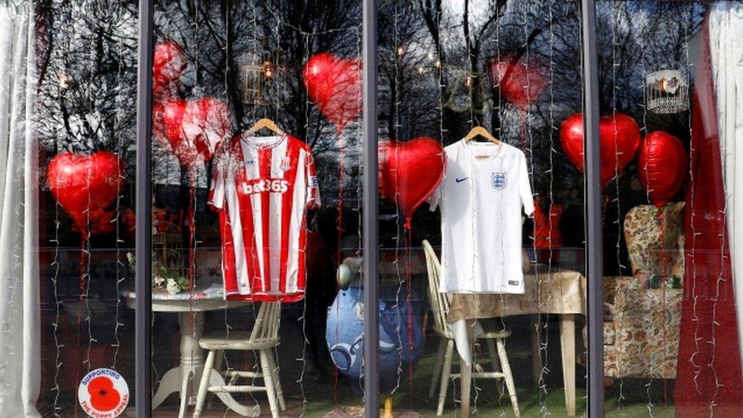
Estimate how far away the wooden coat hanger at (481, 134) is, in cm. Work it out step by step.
Edge pixels: (463, 138), (501, 142)
True size ≈ 18.5 cm
Size in the image = sqrt((501 - 463)^2 + (142 - 138)^2) = 38 px
Focal length ≈ 860 px
Depth = focal length * true size / size in the image = 860 * 18.5 / 38 = 418.7 cm
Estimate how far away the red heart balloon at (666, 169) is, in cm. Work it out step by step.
Edge pixels: (660, 130), (660, 207)
True size ≈ 37.7 cm
Size in the image = 207 - 130 = 77 px
Depth = focal length * true size / size in the image = 860 * 37.7 / 77 = 421.1 cm
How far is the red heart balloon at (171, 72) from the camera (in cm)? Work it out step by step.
Edge pixels: (169, 39), (163, 98)
True size ≈ 27.5 cm
Size in the image = sqrt((169 - 163)^2 + (98 - 39)^2) = 59 px
Depth = focal length * true size / size in the image = 860 * 27.5 / 59 = 400.8 cm
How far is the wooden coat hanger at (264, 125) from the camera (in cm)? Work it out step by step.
Edge pixels: (244, 132), (284, 132)
True size ≈ 19.6 cm
Size in the image = 284 - 244 = 40 px
Depth = focal length * true size / size in the image = 860 * 19.6 / 40 = 421.4 cm
